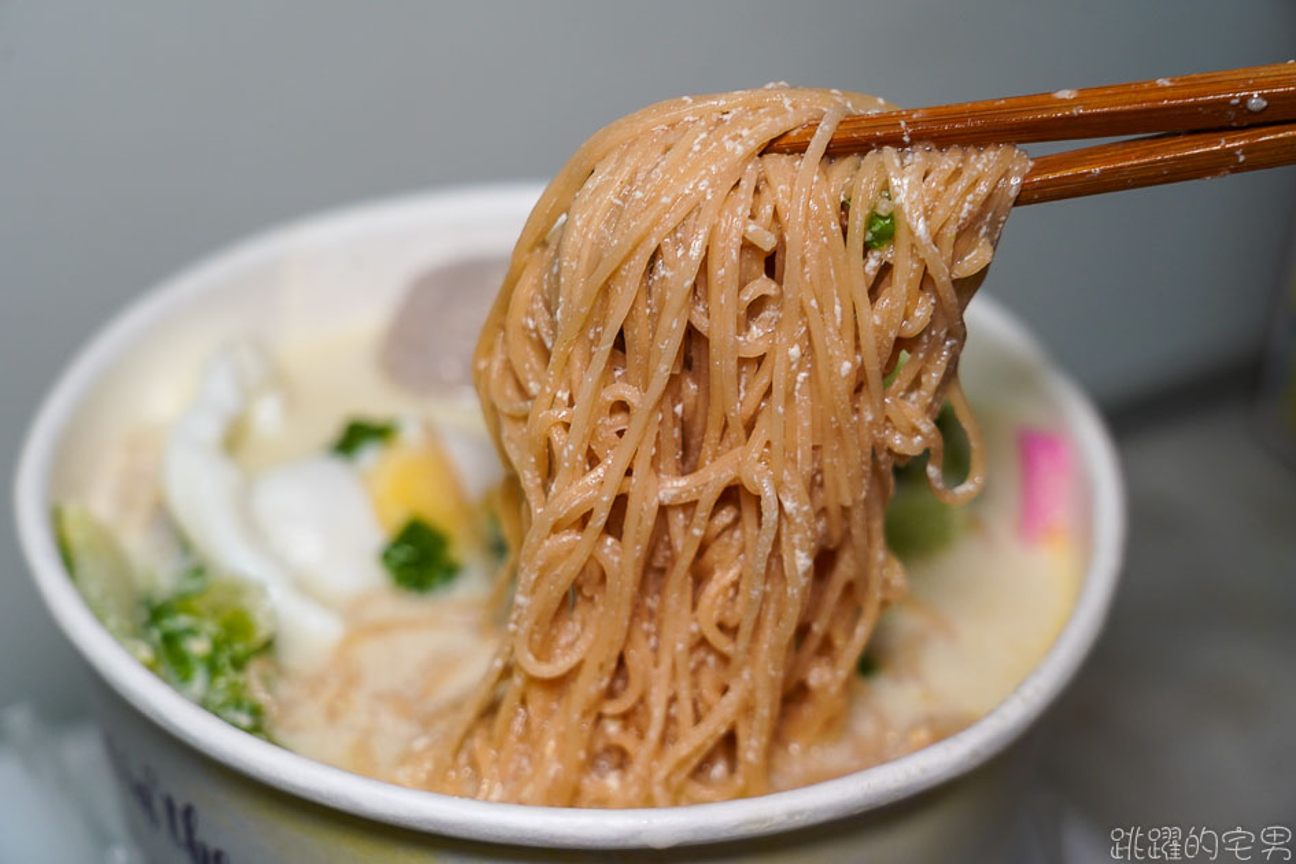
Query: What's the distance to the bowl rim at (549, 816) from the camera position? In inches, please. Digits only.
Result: 8.8
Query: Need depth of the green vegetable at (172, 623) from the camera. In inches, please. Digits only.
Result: 11.0
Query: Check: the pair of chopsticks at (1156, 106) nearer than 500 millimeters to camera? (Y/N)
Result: Y.
